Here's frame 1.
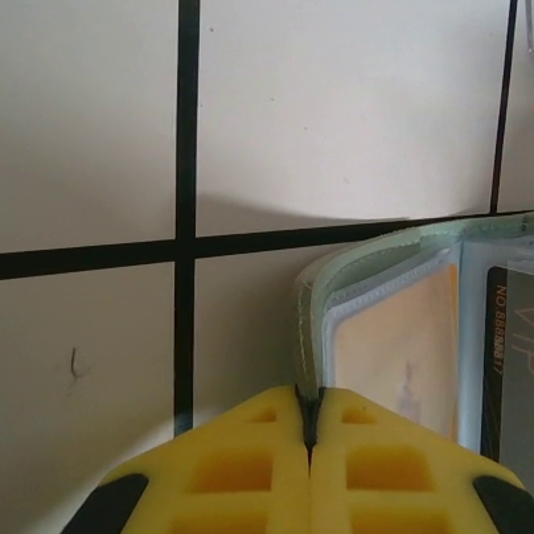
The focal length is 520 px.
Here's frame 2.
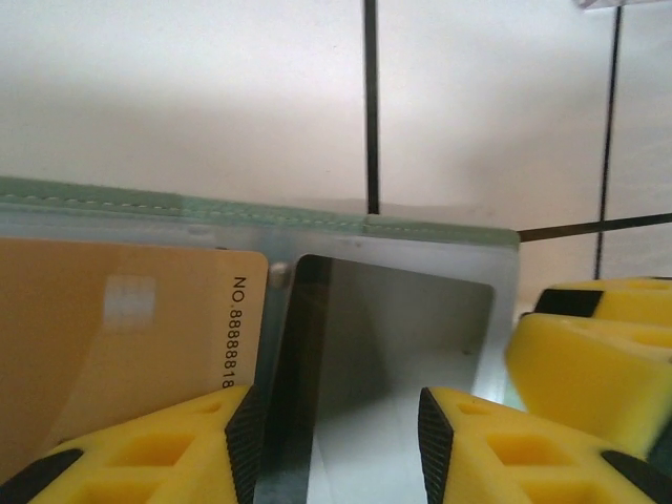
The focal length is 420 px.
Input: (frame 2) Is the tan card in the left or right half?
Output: left
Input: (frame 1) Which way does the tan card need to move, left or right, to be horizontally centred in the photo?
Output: left
